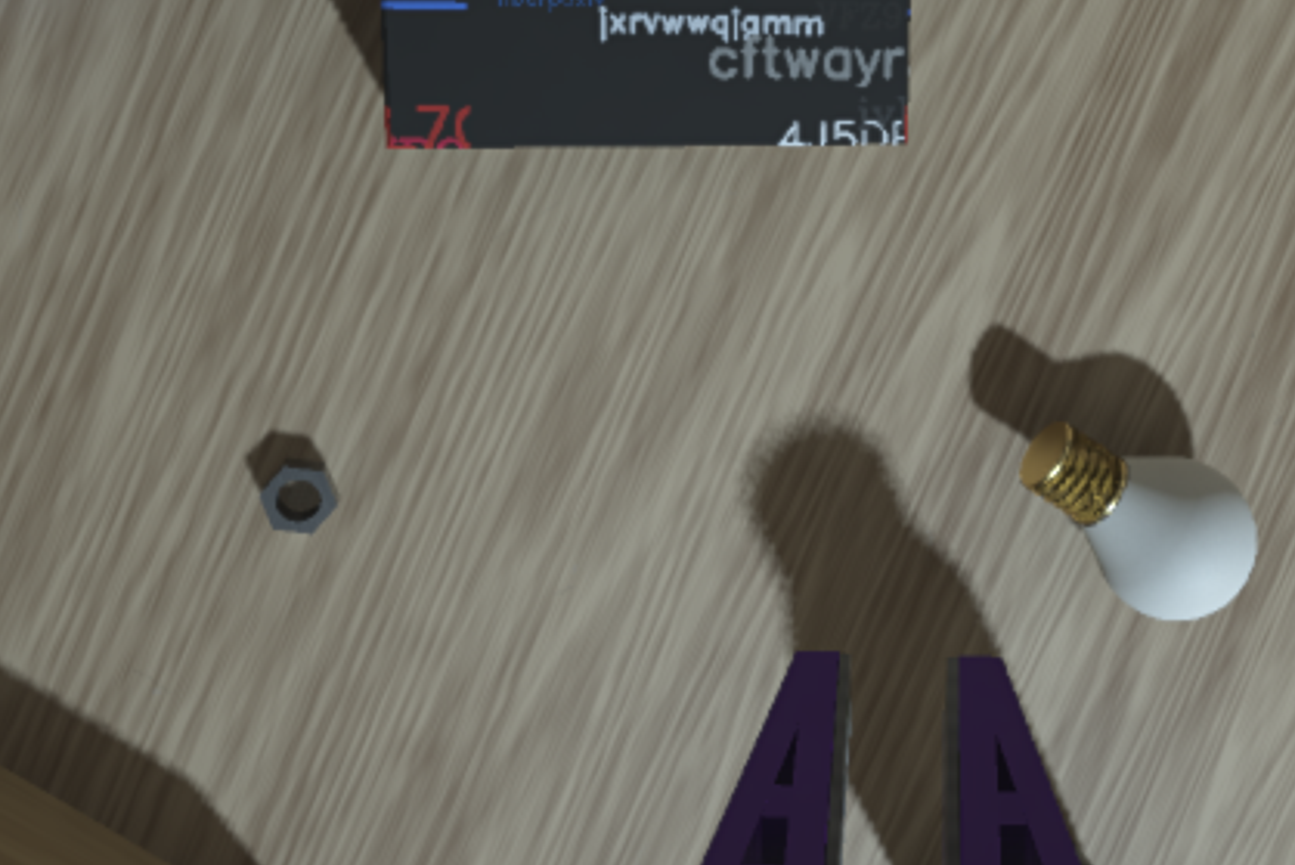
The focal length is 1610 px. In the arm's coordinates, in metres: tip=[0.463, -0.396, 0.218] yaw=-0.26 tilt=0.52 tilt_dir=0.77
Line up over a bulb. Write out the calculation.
Bulb: at (1147, 522)
Going straight down, the gripper lands at: (640, 288)
Error right in the image ~ 0.104 m
Error up in the image ~ -0.048 m
Image right, in the arm's axes = (cos(yaw), sin(yaw)) = (cos(-0.26), sin(-0.26)) = (0.966, -0.257)
Image up, in the arm's axes = (-sin(yaw), cos(yaw)) = (0.257, 0.966)
Move = error right * image right + error up * image up = 0.104 * (0.966, -0.257) + (-0.048) * (0.257, 0.966) = (0.088, -0.073) m
Goal = tip + move = (0.463, -0.396) + (0.088, -0.073) = (0.551, -0.469) m
Length of the move = sqrt(0.088**2 + (-0.073)**2) = 0.114 m
Lined up before the move (within 0.02 m)? 0.114 >= 0.02, so no
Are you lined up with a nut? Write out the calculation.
Nut: at (289, 516)
Going straight down, the gripper lands at: (640, 288)
Error right in the image ~ -0.069 m
Error up in the image ~ -0.043 m
Image right, in the arm's axes = (cos(yaw), sin(yaw)) = (cos(-0.26), sin(-0.26)) = (0.966, -0.257)
Image up, in the arm's axes = (-sin(yaw), cos(yaw)) = (0.257, 0.966)
Move = error right * image right + error up * image up = -0.069 * (0.966, -0.257) + (-0.043) * (0.257, 0.966) = (-0.078, -0.024) m
Goal = tip + move = (0.463, -0.396) + (-0.078, -0.024) = (0.385, -0.420) m
Length of the move = sqrt((-0.078)**2 + (-0.024)**2) = 0.082 m
Lined up (within 0.02 m)? 0.082 >= 0.02, so no
